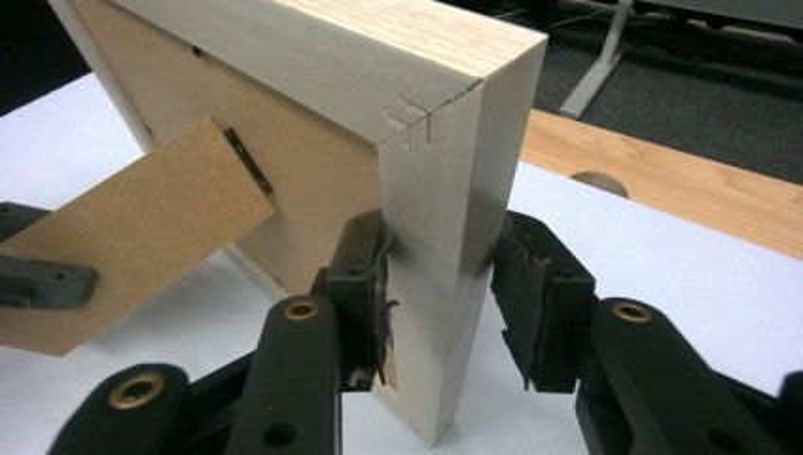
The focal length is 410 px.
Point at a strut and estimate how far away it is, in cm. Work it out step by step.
Pixel: (142, 228)
Edge pixels: (84, 193), (151, 297)
Size in pixels = √((151 - 84)² + (297 - 193)²) = 124 px
Physical size ≈ 5.6 cm
Depth = focal length · physical size / size in pixels = 410 · 5.6 / 124 = 18.5 cm
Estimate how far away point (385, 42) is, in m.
0.069
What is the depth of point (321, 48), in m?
0.080
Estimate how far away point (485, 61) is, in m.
0.063
